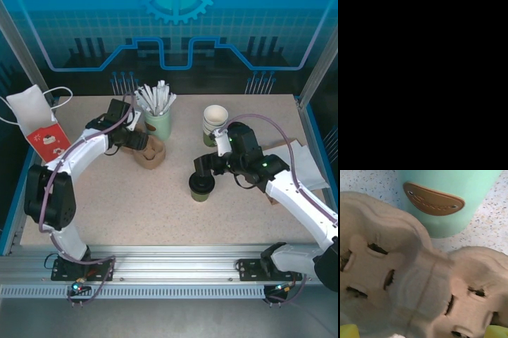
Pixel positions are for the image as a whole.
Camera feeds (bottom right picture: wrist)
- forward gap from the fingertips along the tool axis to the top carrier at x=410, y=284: 4.5 cm
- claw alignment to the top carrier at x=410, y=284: 0.8 cm to the left; 0.4 cm up
